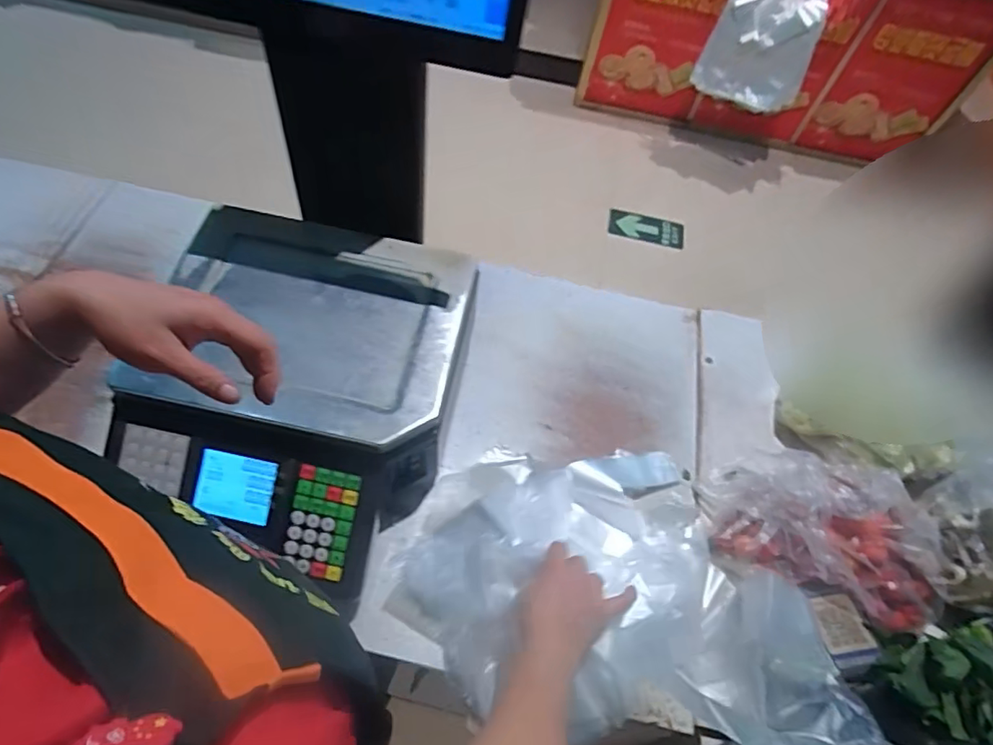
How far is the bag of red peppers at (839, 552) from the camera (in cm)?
68.1
